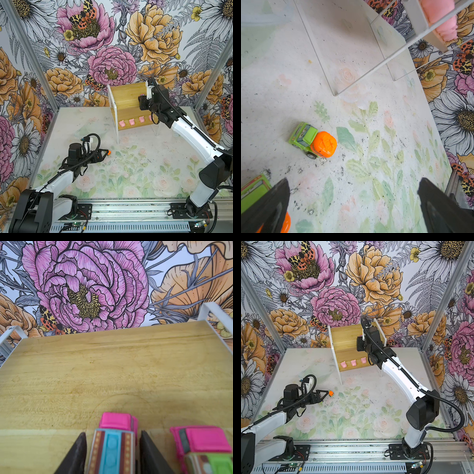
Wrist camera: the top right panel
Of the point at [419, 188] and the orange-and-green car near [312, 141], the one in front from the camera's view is the point at [419, 188].
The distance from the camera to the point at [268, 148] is 14 centimetres.
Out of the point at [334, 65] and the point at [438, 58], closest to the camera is the point at [334, 65].
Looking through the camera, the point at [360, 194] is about 22 centimetres away.
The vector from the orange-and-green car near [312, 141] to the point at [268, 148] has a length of 5 centimetres.
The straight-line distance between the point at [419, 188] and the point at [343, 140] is 14 centimetres.
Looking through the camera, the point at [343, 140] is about 22 centimetres away.
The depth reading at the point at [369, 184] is 24 centimetres.
